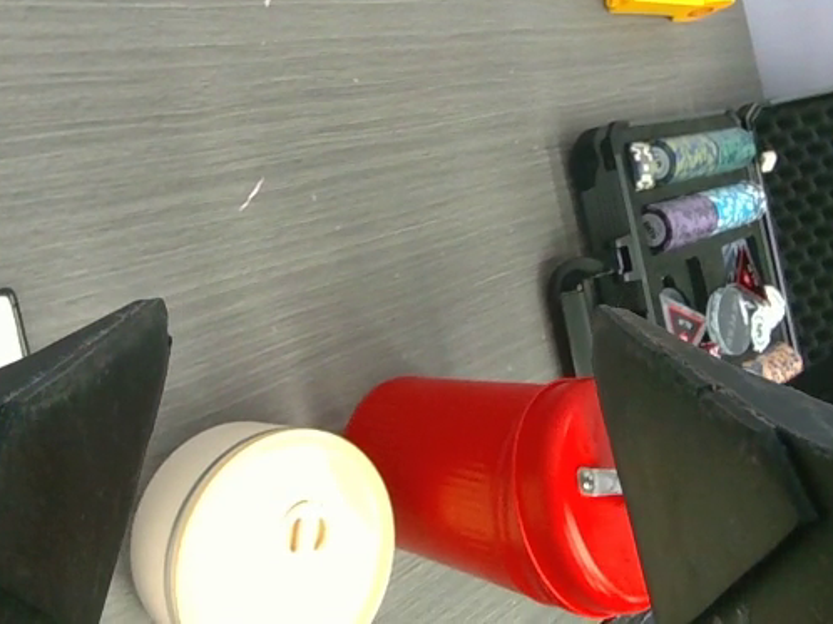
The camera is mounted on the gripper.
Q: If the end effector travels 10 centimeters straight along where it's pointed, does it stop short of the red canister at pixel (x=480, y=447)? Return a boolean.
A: false
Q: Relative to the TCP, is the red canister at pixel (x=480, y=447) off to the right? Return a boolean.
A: true
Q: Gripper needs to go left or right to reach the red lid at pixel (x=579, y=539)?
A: The answer is right.
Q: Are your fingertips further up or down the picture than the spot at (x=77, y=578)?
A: In the picture, the fingertips appear further up.
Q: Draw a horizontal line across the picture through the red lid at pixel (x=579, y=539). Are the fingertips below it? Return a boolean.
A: False.
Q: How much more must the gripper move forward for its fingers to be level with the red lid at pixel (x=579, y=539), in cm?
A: Still 1.3 centimeters.
